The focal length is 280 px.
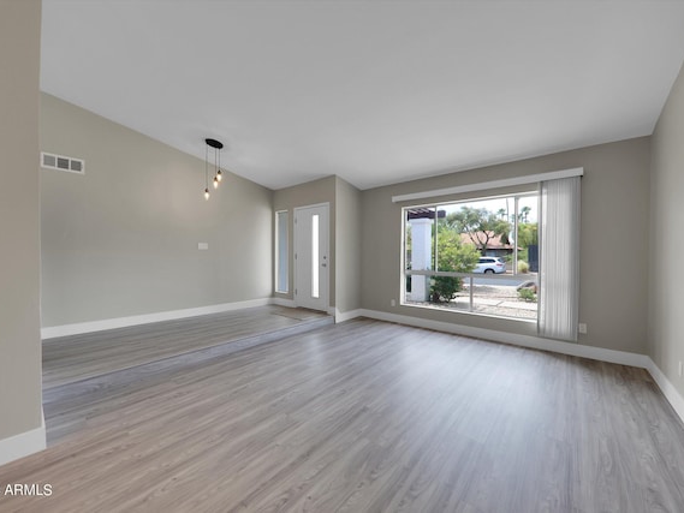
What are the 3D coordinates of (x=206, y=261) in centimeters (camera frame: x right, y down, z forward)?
(-252, 8, 536)

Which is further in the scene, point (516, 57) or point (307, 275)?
point (307, 275)

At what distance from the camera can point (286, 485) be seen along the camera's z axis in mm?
1542

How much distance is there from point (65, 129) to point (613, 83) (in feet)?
20.7

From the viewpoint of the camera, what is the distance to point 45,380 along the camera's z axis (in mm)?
2522

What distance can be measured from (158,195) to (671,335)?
21.8ft

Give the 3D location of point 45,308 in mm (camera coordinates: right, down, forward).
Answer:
(-3820, 664, 3785)

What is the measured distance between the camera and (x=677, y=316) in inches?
89.0

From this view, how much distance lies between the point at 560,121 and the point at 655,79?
72cm

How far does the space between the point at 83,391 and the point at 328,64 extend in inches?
144

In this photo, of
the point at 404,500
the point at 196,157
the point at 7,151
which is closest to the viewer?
the point at 404,500

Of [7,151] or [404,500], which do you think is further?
[7,151]

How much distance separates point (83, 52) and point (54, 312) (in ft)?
10.4

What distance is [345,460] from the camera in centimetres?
172

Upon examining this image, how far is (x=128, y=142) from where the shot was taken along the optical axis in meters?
4.45

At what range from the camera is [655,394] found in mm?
2445

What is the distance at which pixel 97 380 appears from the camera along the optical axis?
2.63 metres

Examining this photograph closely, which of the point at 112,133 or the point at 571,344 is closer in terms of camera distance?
the point at 571,344

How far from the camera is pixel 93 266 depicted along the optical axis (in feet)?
13.7

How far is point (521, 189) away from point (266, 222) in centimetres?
488

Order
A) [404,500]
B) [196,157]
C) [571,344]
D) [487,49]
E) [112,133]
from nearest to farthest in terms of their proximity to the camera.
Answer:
[404,500], [487,49], [571,344], [112,133], [196,157]

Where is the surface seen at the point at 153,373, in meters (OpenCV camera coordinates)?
(-1.95, 1.21, 3.00)

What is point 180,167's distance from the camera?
16.5 feet
